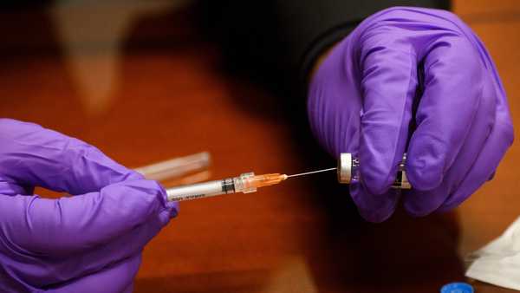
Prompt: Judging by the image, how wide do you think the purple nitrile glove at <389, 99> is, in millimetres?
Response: 98mm

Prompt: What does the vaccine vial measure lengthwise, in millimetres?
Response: 34mm

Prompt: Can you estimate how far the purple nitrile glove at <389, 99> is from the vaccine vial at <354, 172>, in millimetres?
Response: 39mm

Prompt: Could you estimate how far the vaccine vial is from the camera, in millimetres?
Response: 386mm

